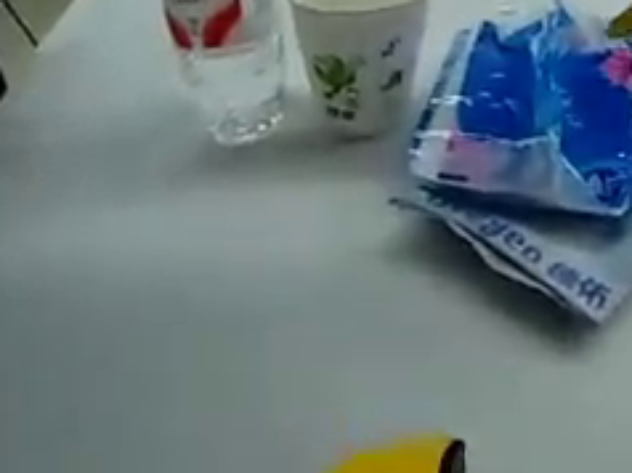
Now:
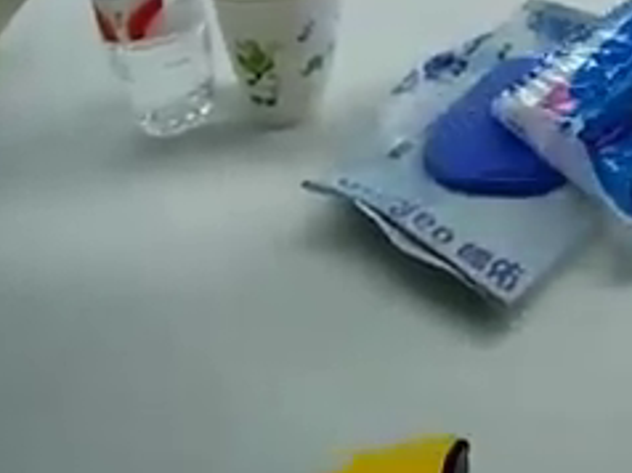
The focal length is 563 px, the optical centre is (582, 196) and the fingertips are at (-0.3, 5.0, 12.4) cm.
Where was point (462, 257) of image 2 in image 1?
[552, 276]
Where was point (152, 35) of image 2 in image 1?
[229, 44]
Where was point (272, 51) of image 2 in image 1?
[354, 66]
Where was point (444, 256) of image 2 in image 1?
[536, 276]
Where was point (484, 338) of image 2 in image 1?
[569, 357]
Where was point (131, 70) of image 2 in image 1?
[203, 77]
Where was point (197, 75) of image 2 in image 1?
[271, 85]
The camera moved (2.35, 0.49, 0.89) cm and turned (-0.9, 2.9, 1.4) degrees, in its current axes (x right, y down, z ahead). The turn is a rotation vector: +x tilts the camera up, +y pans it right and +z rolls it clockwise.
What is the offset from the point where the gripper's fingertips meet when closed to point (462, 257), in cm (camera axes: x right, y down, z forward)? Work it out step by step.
Same point in image 1: (552, 276)
Lens distortion: small
Without the rotation = (552, 276) rotated by (0.9, -2.9, -1.4) degrees = (525, 268)
Disparity in x = 525 - 462 = 63 px
Pixels from centre = 525 - 582 = -57 px
Depth = (focal length * move right - pixels from centre * move ahead) / disparity = (563 * 2.35 - (-57) * 0.89) / 63 = (1323.05 - (-50.73)) / 63 = 1373.78 / 63 = 21.8 cm
Right of the camera = (x - centre x) * depth / focal length = (462 - 582) * 21.8 / 563 = -4.6 cm
Down from the camera = (y - centre y) * depth / focal length = (257 - 196) * 21.8 / 563 = 2.4 cm
From the fingertips = (right, down, depth) - fingertips = (-4.6, 2.4, 21.8) - (-0.3, 5.0, 12.4) = (-4.3, -2.6, 9.4) cm
Is that point where the fingertips would close? no
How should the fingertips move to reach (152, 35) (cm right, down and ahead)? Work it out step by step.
Same point in image 1: (229, 44)
Lens distortion: too large to triangulate
Depth by eye ~ 19.2 cm
Right of the camera ~ -19.5 cm
Down from the camera ~ -7.3 cm
From the fingertips = (right, down, depth) - fingertips = (-19.5, -7.3, 19.2) - (-0.3, 5.0, 12.4) = (-19.2, -12.3, 6.8) cm
Is that point where the fingertips would close? no
